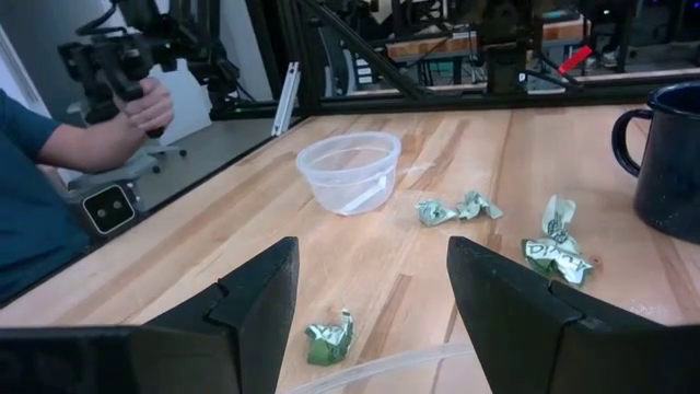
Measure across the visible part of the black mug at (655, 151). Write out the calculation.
Physical size ~ 10.2 cm
Edge pixels: (655, 91), (655, 228)
Size in the image = 228 - 91 = 137 px
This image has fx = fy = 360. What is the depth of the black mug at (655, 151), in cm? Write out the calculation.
Distance from the camera = focal length * physical size / size in the image = 360 * 10.2 / 137 = 26.8 cm
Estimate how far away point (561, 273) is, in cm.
23.4
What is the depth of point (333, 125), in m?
0.653
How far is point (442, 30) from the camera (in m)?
1.696
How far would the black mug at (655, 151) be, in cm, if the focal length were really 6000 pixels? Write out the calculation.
Distance from the camera = focal length * physical size / size in the image = 6000 * 10.2 / 137 = 446.7 cm
